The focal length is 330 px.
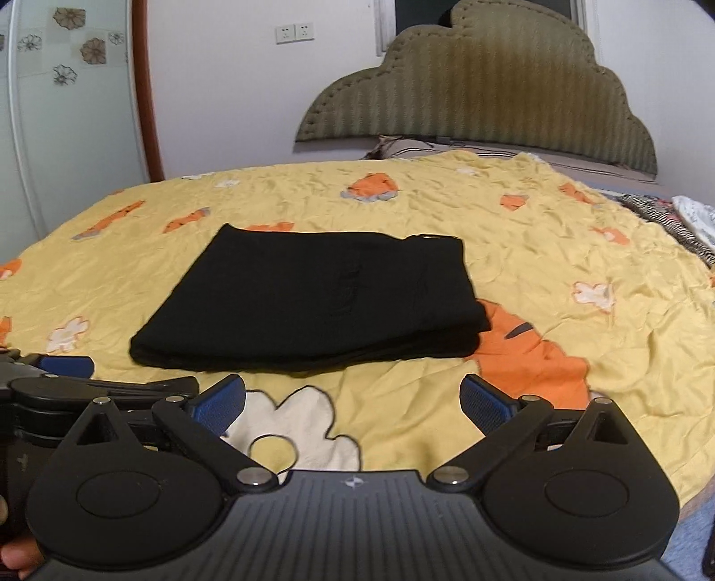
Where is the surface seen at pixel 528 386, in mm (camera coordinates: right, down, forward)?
(121, 60, 206)

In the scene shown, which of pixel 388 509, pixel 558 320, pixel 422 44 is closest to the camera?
pixel 388 509

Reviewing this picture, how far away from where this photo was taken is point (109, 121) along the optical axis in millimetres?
1009

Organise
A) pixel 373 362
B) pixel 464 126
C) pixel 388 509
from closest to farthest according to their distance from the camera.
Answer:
pixel 388 509 < pixel 373 362 < pixel 464 126

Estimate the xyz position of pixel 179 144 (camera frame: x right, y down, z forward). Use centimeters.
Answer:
(-87.3, -77.9, 137.6)

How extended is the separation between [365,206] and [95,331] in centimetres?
41.5

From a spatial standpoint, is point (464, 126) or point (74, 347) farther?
point (464, 126)

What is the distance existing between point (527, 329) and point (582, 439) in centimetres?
21.9

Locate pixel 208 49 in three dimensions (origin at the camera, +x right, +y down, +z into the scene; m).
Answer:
(-0.683, -1.165, 1.121)

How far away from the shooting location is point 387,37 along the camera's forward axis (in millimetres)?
1151

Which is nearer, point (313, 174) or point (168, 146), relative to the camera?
point (313, 174)

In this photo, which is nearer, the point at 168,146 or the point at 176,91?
the point at 176,91

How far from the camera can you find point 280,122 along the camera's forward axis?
4.446ft

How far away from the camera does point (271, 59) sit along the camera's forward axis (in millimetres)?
1185

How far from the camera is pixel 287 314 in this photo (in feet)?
0.840

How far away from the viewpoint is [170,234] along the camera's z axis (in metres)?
0.469

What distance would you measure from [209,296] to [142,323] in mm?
80

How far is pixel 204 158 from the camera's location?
56.32 inches

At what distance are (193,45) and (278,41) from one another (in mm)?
424

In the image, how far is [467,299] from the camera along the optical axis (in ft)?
0.837

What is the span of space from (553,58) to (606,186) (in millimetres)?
774

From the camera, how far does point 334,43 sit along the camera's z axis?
1.158m

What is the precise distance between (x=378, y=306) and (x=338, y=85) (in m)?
1.353
